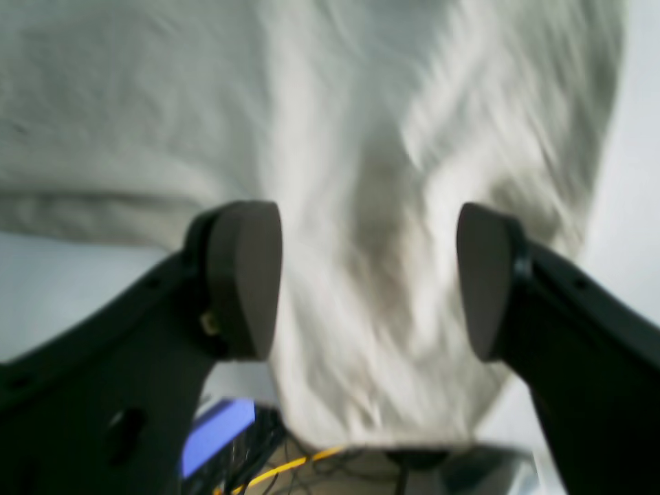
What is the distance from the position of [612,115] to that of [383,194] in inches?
4.55

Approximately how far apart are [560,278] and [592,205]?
5.27 inches

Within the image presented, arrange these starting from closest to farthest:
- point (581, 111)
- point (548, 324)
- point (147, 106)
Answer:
point (548, 324) → point (581, 111) → point (147, 106)

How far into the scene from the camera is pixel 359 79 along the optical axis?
19.3cm

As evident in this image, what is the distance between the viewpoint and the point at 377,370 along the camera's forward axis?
0.716 ft

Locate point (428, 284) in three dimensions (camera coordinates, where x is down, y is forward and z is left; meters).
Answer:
(0.020, 0.201, -0.054)

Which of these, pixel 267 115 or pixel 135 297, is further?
pixel 267 115

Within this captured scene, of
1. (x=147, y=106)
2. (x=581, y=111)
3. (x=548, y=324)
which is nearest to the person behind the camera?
(x=548, y=324)

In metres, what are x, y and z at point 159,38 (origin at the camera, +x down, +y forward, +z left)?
(-0.122, 0.230, 0.098)

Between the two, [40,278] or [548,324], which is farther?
[40,278]

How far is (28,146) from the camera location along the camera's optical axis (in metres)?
0.266

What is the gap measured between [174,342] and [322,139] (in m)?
0.148

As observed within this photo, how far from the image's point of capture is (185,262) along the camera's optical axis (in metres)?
0.085

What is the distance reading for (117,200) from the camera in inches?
9.83

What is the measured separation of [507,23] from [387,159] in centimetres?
8.2

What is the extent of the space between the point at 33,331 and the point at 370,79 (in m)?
0.306

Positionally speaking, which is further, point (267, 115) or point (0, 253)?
point (0, 253)

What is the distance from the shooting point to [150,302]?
74 millimetres

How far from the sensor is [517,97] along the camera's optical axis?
170mm

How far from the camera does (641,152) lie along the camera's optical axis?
6.65 inches

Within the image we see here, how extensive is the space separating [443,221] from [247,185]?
11.0 cm

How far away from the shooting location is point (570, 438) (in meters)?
0.067

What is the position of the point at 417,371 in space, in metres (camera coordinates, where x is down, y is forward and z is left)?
(0.071, 0.211, -0.050)
